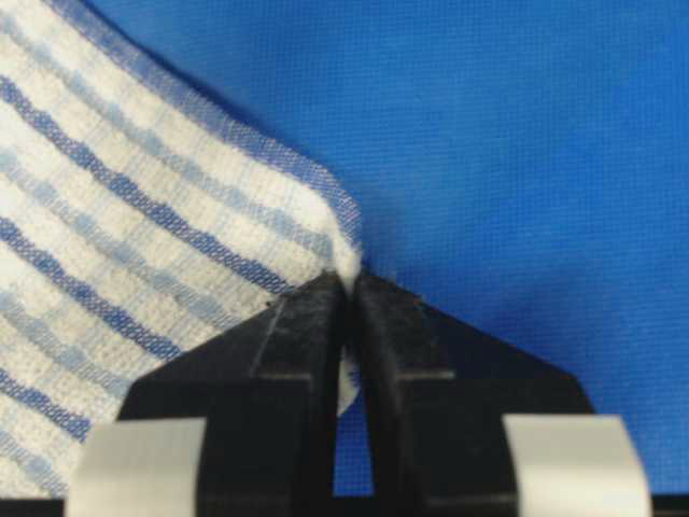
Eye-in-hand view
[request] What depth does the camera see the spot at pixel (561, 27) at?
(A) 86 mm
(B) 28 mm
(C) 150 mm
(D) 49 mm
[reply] (C)
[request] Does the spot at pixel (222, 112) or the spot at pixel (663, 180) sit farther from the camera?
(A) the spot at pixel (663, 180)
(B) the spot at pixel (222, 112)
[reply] (B)
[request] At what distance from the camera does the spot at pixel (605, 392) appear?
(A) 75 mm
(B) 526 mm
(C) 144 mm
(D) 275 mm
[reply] (C)
